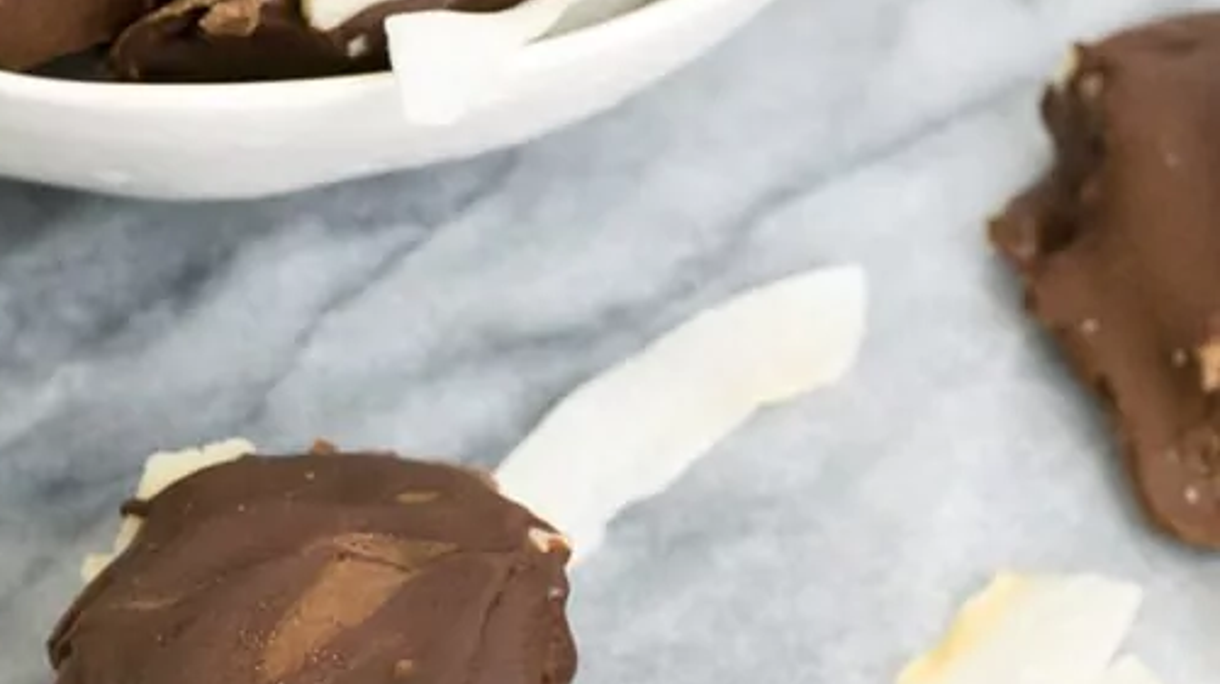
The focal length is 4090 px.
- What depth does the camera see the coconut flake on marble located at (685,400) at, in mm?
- Around 349 millimeters
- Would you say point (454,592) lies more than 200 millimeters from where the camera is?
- Yes
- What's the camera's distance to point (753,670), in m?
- Around 0.338 meters
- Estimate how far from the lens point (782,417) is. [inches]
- Around 13.8 inches
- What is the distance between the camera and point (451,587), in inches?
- Around 11.7 inches
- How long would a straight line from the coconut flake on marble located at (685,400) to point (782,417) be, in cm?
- Around 0.9 centimeters
